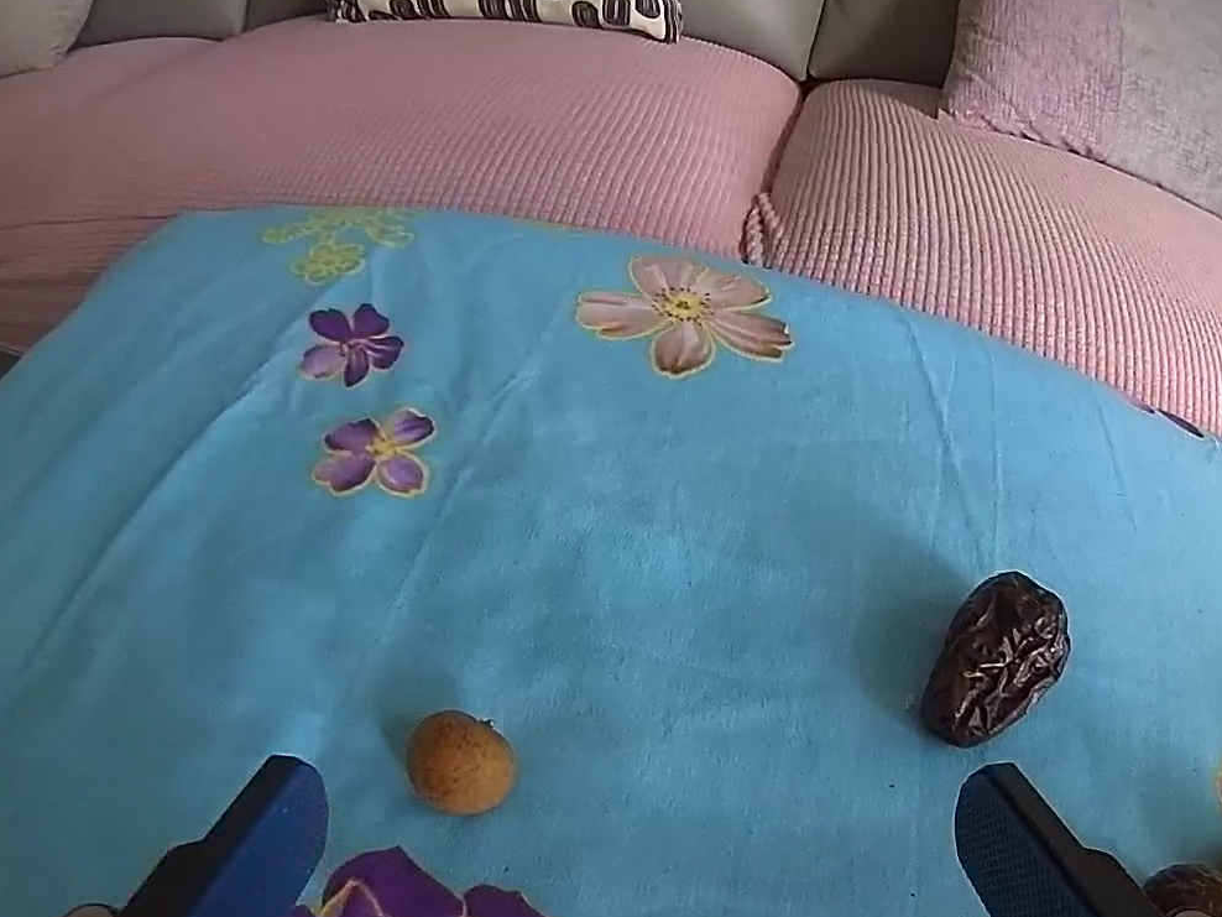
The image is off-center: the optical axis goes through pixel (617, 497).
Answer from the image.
(1) Determine the 3D coordinates of the wrinkled dark date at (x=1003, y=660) in the camera frame, defined as x right, y down, z forward, and express them in inches.
Solution: 4.1, 1.3, 7.6
